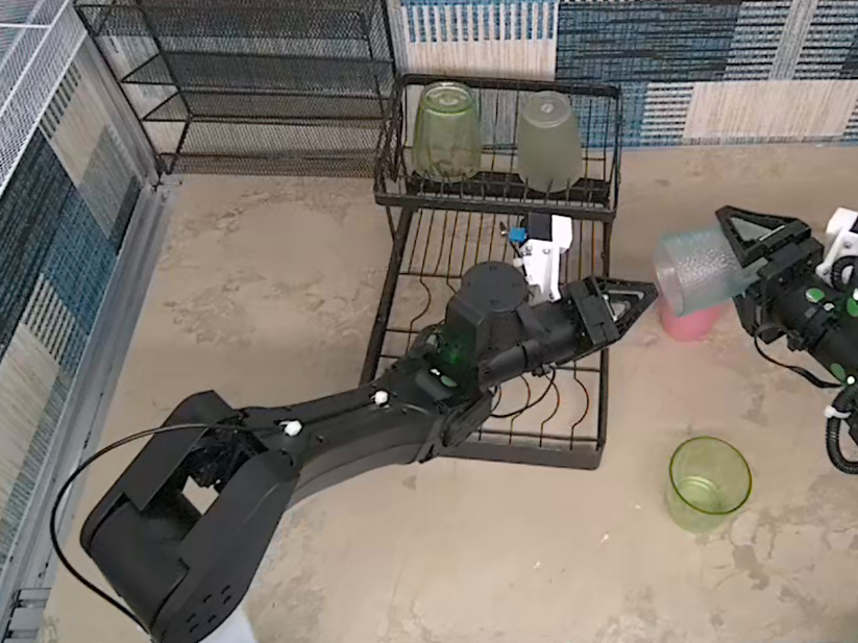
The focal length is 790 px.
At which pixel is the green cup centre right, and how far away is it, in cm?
(710, 479), 89.5 cm
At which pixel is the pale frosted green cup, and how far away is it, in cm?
(549, 120), 85.6 cm
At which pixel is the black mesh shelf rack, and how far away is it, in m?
(241, 55), 1.128 m
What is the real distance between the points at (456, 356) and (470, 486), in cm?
27.9
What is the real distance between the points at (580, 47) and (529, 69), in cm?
8.2
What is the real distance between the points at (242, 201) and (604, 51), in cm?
58.0
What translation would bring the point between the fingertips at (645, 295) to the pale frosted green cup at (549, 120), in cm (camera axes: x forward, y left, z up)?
5.2, 9.4, 18.5
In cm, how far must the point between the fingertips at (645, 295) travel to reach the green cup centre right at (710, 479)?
25.1
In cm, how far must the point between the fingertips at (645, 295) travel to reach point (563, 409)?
22.1
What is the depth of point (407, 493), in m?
0.907
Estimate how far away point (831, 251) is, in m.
0.720
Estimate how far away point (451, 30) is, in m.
1.111
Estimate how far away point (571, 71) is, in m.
1.165
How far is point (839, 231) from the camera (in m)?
0.741
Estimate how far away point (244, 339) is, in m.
1.031
